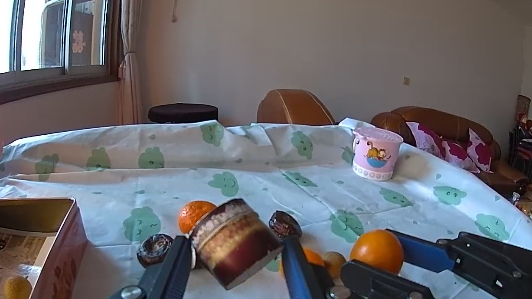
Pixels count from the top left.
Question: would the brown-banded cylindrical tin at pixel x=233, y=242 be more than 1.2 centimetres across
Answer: Yes

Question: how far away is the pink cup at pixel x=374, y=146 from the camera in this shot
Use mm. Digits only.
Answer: 430

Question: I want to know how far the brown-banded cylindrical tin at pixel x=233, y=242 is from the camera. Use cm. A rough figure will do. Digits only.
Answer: 10

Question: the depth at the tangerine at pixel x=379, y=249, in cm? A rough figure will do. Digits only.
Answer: 13

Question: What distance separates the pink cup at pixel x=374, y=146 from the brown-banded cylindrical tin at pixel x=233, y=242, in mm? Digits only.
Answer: 421

